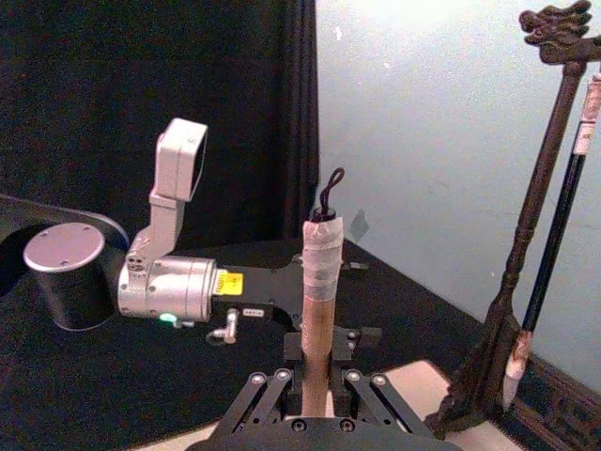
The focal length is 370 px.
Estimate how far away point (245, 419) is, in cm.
11.2
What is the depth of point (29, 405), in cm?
39.1
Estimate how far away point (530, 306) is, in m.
0.276
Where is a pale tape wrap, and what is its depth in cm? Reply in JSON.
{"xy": [324, 237], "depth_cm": 11.6}
